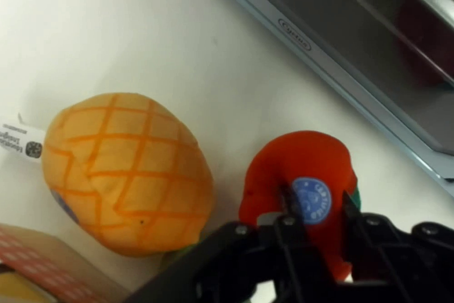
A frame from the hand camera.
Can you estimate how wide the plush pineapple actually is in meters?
0.077
